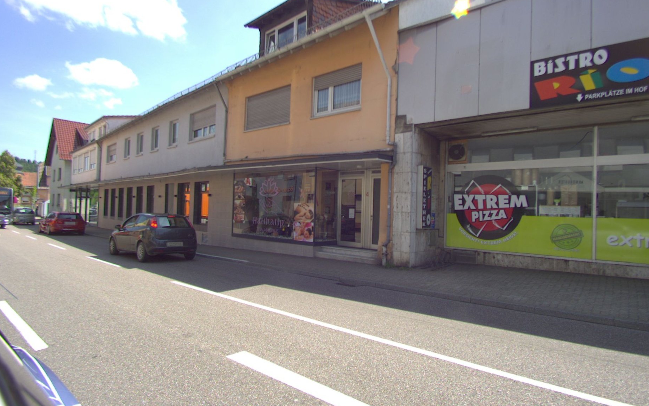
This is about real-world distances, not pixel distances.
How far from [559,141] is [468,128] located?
2887mm

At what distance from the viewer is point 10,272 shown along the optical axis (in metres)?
8.32

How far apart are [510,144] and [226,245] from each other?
10535 millimetres

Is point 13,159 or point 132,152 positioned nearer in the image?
point 132,152

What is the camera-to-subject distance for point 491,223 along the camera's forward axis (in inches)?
357

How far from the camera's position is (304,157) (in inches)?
447

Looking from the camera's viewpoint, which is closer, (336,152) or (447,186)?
(447,186)

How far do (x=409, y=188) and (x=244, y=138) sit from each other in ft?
23.7

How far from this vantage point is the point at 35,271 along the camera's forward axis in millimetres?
8423

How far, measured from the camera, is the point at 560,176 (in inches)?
414

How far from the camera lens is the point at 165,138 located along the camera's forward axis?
62.0 feet

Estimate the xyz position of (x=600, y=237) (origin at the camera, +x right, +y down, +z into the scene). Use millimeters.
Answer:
(6024, 725, 7676)

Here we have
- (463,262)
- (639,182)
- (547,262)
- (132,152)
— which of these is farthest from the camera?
(132,152)

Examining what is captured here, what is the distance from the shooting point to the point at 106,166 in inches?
1058

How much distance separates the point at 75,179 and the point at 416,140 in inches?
1425

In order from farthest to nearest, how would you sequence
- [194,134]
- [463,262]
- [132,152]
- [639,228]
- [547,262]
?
1. [132,152]
2. [194,134]
3. [463,262]
4. [547,262]
5. [639,228]

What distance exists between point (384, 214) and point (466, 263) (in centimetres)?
253

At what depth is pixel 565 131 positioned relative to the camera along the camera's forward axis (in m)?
8.51

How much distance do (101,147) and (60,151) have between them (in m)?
15.6

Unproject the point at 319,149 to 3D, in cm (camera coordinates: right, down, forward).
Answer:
(-15, -163, 1101)

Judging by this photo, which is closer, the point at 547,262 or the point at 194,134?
the point at 547,262

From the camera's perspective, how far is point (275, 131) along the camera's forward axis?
40.5ft

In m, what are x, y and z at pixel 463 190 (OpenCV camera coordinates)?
(3.79, -0.33, 9.56)
